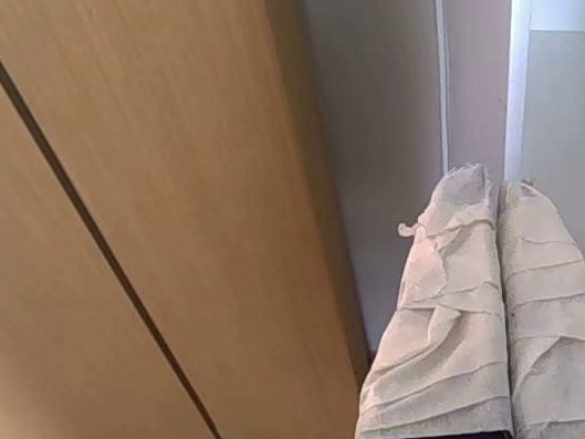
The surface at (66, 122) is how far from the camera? 684 millimetres
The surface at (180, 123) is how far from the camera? 654 millimetres
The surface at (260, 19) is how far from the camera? 548 millimetres
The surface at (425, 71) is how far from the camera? 722 millimetres
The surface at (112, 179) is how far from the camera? 733 millimetres
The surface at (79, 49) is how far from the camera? 614 millimetres
